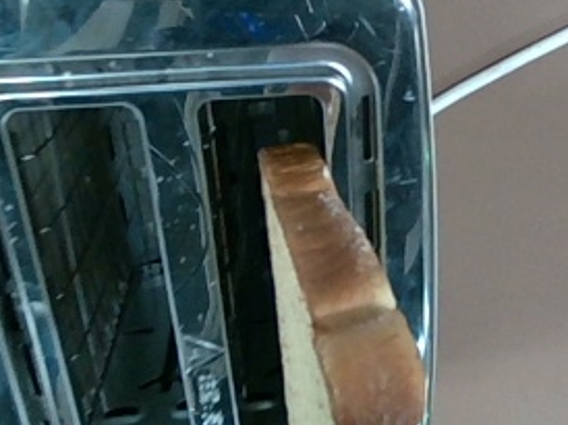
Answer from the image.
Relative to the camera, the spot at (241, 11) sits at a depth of 8.8 in.
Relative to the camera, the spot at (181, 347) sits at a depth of 10.8 in.
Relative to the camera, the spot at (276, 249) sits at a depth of 8.3 in.
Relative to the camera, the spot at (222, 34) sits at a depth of 8.9 in.
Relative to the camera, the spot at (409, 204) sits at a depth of 9.9 in.
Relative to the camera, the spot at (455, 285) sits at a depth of 18.7 in.
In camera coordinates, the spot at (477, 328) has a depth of 19.3 in.
